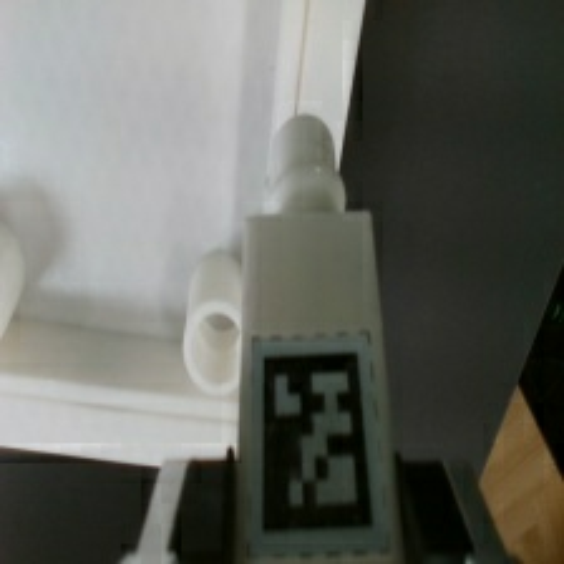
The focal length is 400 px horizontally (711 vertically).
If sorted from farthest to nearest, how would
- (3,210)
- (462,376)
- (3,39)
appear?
(462,376) > (3,210) > (3,39)

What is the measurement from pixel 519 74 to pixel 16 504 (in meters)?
0.322

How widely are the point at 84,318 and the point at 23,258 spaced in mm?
32

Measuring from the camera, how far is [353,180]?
20.4 cm

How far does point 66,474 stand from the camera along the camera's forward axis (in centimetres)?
24.8

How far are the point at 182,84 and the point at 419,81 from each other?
0.111m

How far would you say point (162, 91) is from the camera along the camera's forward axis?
0.180m

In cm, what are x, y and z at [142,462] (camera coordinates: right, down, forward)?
(-7.7, 5.5, 21.2)

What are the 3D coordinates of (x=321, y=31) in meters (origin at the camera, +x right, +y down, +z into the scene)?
(0.013, -0.053, 0.152)

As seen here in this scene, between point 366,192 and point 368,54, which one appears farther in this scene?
point 366,192

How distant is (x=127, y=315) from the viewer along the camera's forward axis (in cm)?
21.4

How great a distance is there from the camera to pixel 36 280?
7.98 inches

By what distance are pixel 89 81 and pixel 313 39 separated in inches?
3.94

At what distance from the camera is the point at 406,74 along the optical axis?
19.0 centimetres

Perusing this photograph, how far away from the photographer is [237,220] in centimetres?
20.3

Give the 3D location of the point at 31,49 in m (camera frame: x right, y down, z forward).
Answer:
(-0.109, -0.055, 0.170)

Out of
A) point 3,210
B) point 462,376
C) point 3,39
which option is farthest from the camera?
point 462,376

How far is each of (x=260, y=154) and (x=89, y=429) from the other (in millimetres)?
117

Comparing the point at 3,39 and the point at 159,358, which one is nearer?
the point at 3,39

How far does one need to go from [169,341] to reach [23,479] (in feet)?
0.372

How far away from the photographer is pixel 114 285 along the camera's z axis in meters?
0.207

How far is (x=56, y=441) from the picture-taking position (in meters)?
0.204

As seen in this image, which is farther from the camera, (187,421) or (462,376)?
(462,376)
